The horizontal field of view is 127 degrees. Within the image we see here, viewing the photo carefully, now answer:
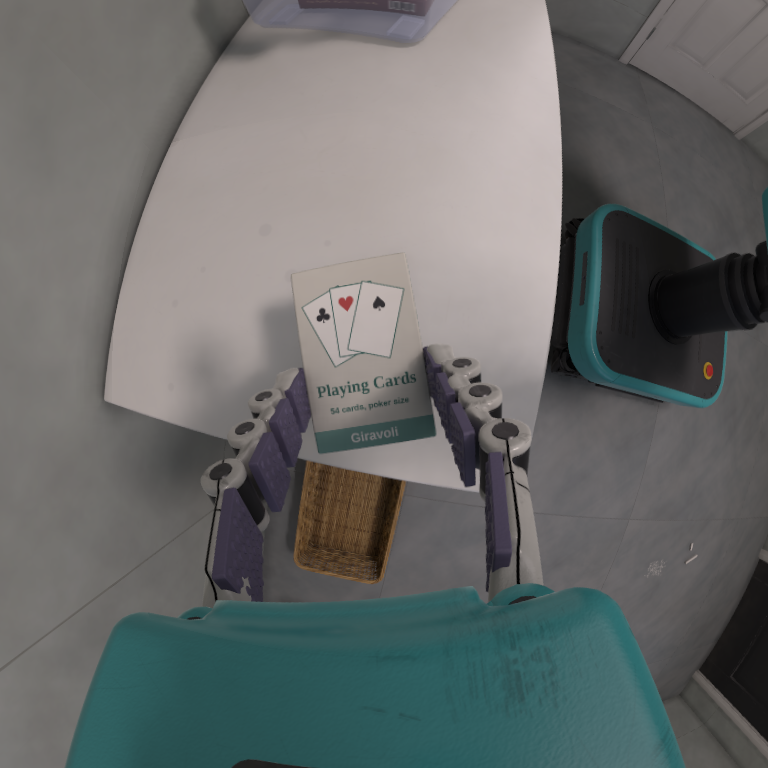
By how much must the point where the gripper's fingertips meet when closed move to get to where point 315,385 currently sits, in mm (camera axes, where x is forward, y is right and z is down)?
(11, -24, -4)

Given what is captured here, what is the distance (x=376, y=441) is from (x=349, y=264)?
0.278 feet

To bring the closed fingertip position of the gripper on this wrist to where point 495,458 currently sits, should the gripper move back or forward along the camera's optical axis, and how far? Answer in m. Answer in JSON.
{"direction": "back", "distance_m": 0.066}

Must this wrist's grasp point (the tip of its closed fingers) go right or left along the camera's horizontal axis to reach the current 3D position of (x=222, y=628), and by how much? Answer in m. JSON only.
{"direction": "left", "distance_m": 0.016}

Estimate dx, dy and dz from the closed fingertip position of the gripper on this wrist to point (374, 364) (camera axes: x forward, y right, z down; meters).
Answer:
(0.009, 0.004, -0.014)

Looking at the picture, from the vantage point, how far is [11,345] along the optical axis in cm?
15.8

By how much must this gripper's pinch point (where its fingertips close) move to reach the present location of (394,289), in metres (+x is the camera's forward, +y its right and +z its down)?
(0.008, 0.013, -0.049)

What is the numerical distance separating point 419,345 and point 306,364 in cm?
5.3

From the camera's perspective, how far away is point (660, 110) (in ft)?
2.801

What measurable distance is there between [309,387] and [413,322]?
2.25 inches

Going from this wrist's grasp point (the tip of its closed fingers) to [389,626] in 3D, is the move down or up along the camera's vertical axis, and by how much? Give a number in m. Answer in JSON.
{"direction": "down", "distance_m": 0.028}

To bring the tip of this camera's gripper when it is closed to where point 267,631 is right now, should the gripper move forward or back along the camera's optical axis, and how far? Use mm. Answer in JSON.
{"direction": "back", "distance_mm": 111}

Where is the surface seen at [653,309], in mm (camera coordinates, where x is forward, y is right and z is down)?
(660, 663, -183)

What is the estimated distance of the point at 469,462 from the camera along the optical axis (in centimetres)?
10.0

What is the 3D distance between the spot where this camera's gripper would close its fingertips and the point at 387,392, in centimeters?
1.3

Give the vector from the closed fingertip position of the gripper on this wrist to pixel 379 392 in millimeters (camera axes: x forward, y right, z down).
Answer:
(10, 6, -1)

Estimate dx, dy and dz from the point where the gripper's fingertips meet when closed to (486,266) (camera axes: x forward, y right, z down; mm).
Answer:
(117, 92, -102)

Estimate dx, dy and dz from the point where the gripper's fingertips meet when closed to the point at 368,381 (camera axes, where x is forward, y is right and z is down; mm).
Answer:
(10, 1, -6)

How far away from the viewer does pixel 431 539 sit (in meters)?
0.941

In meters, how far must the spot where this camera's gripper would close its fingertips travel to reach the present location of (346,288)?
0.052
